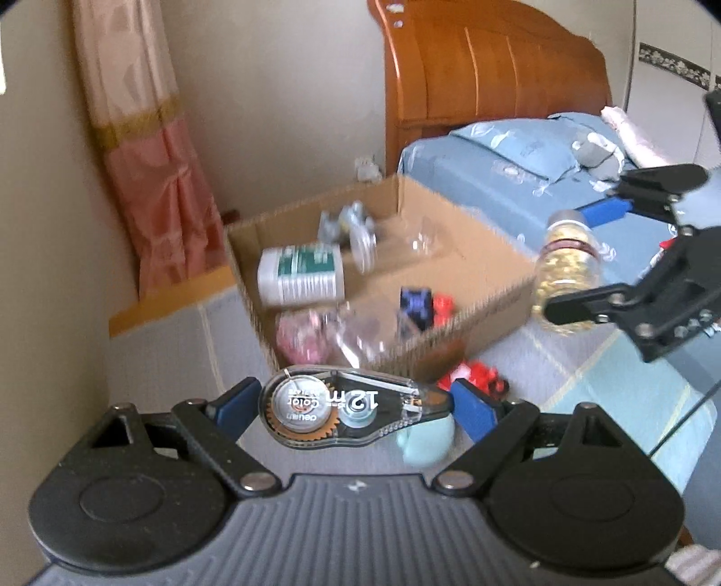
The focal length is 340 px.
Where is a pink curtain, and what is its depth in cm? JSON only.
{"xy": [153, 171], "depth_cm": 64.1}
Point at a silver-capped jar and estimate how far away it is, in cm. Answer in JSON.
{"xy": [568, 279], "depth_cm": 15.9}
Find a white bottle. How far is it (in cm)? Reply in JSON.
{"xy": [302, 277], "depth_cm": 31.6}
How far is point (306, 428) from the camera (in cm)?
13.2
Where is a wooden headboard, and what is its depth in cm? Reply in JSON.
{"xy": [487, 68], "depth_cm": 102.7}
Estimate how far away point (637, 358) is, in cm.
28.8
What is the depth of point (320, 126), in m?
1.10
